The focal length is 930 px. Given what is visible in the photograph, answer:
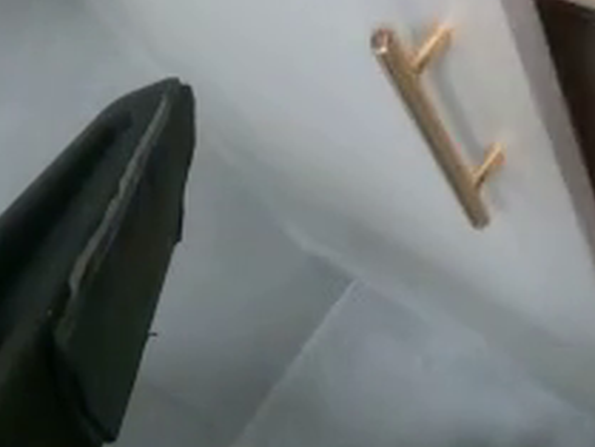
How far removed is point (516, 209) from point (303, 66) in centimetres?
14.9

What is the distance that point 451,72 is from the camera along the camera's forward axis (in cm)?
41.5

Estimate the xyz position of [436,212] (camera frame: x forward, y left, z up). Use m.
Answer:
(0.628, -0.095, 0.008)

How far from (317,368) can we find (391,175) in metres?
0.530

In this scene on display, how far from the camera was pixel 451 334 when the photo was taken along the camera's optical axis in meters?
1.052

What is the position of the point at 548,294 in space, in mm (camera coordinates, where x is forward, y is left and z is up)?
(627, -172, -50)

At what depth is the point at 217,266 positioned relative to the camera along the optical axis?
0.977 m

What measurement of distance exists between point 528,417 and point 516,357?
10.8 cm

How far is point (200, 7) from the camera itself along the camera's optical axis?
0.574m

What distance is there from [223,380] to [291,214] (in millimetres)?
211

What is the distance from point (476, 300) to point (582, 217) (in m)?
0.321

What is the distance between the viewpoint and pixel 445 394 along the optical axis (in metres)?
1.028

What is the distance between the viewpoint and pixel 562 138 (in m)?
0.414

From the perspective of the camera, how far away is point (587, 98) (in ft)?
2.043

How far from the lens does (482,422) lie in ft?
3.271

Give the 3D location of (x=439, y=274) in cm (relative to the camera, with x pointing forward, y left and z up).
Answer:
(78.2, -12.1, -4.3)

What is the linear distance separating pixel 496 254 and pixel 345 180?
13.8 cm

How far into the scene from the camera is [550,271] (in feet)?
1.894
